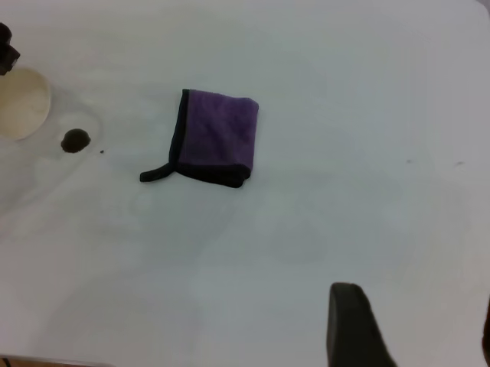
> In standard pixel coordinates, does the stain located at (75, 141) have a smaller x-coordinate than the purple rag?
Yes.
> Suppose the purple rag was accidentally set down in the stain's spot. To return it, should it go left or right in this view?
Right.
